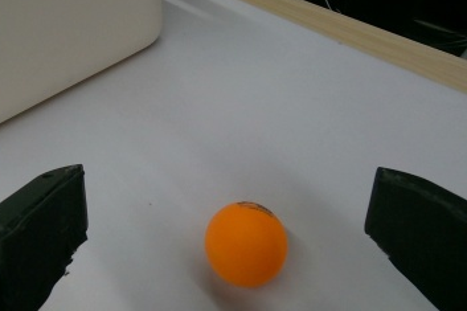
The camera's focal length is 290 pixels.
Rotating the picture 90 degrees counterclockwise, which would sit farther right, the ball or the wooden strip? The ball
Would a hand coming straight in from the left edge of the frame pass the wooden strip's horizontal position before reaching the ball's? No
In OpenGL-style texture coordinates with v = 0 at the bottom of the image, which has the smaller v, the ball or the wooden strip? The ball
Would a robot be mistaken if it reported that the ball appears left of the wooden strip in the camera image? No
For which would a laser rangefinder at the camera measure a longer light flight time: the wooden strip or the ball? The wooden strip
